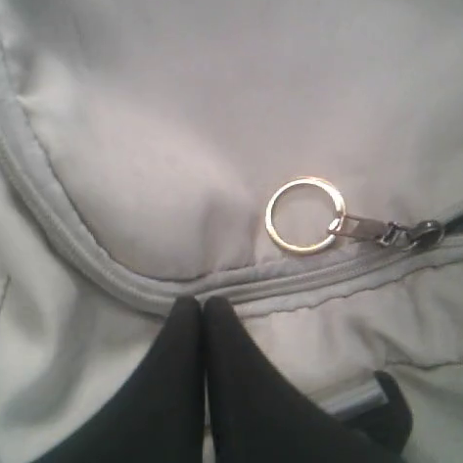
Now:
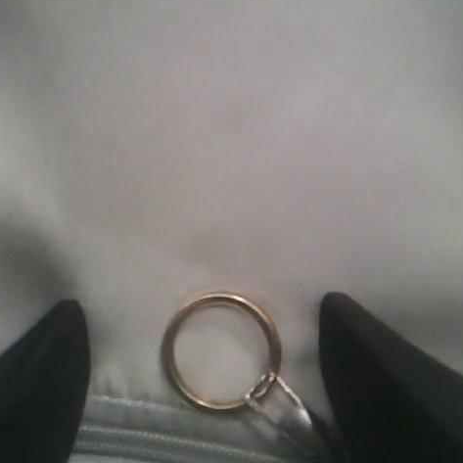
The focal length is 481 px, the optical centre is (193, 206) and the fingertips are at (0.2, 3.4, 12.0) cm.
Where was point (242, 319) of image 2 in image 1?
[311, 193]
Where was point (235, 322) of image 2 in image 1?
[307, 197]
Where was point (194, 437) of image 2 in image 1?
[306, 270]
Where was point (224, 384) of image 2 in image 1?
[312, 233]
